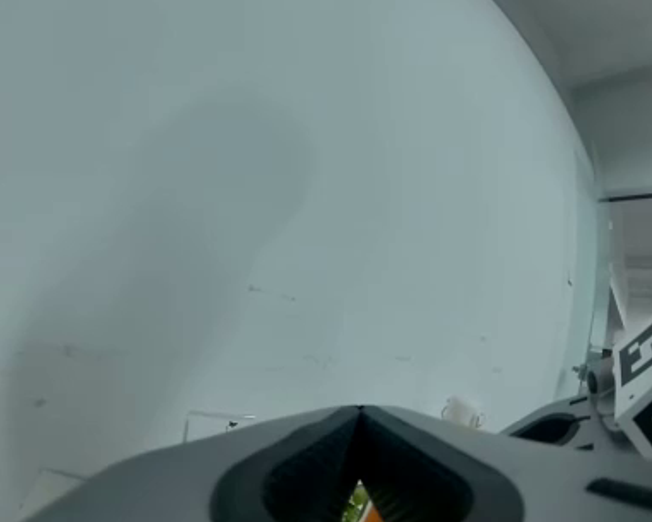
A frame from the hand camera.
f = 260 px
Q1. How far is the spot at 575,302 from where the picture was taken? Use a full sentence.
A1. The range from the camera to the spot at 575,302 is 0.837 metres.

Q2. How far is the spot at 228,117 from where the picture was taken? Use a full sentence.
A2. The range from the camera to the spot at 228,117 is 0.326 metres.

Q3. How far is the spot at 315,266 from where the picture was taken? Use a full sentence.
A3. The range from the camera to the spot at 315,266 is 0.370 metres.

